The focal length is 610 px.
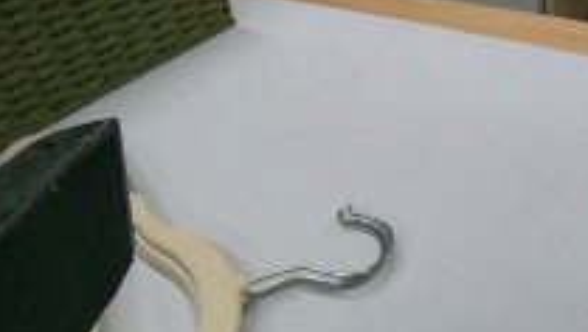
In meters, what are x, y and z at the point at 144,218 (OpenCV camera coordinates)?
(-0.086, 0.029, 0.375)

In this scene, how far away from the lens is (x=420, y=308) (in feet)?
0.947

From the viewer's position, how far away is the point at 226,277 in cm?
32.4

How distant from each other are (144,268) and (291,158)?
0.112 meters

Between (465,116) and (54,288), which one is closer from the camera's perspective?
(54,288)

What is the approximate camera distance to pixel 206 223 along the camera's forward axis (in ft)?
1.210

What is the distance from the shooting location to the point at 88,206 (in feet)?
0.279

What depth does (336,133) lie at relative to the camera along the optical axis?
415mm

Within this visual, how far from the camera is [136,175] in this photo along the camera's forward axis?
422 mm

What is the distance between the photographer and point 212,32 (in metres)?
0.579

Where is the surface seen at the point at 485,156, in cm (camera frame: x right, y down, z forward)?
(11.7, -0.6, 36.5)

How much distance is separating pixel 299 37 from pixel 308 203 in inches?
9.08

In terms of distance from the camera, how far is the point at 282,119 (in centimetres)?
44.4

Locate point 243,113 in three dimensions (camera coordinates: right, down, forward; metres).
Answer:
(-0.036, -0.039, 0.459)

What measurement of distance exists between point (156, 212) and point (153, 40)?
207 mm

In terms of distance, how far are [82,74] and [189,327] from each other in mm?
271

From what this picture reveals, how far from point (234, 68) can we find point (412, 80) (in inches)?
6.13

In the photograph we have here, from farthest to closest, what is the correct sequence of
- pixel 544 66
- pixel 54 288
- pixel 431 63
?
pixel 431 63, pixel 544 66, pixel 54 288

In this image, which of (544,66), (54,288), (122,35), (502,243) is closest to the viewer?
(54,288)

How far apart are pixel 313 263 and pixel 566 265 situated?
0.414 feet

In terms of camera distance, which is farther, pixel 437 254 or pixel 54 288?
pixel 437 254

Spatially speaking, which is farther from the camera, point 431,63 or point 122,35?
point 122,35

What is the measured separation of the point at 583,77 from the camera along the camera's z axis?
407mm
